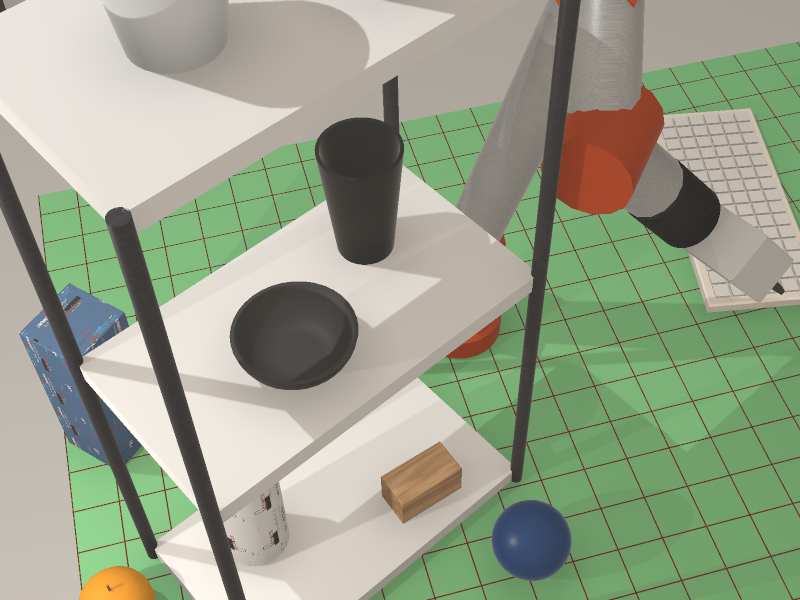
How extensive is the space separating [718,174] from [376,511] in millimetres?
595

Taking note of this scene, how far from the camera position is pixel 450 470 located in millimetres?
1116

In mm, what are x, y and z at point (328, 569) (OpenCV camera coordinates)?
(-67, 251, 1099)

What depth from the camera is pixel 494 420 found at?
3.988ft

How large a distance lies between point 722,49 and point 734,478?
5.241ft

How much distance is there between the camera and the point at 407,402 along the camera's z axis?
121.1 cm

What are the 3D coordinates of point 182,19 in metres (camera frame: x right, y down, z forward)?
(-0.109, -0.140, 0.590)

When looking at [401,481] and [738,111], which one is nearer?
[401,481]

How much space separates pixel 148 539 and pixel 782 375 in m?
0.668

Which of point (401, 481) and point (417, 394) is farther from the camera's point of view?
point (417, 394)

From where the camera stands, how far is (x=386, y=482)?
111.0 centimetres

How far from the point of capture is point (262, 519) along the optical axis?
103.3 cm

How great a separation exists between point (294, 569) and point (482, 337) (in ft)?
1.033

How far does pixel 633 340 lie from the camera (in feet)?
4.181

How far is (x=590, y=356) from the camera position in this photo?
49.71 inches

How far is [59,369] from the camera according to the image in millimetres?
1069

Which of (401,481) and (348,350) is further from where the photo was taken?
(401,481)
